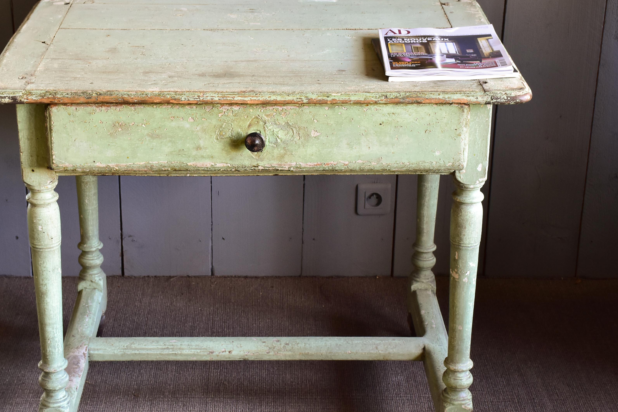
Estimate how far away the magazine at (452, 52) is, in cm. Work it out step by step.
Endpoints: (379, 55), (506, 51)
True size ≈ 21.7 cm
Size in pixels = √((506 - 379)² + (55 - 51)²) = 127 px
Focal length ≈ 790 px
Depth = focal length · true size / size in pixels = 790 · 21.7 / 127 = 135.0 cm
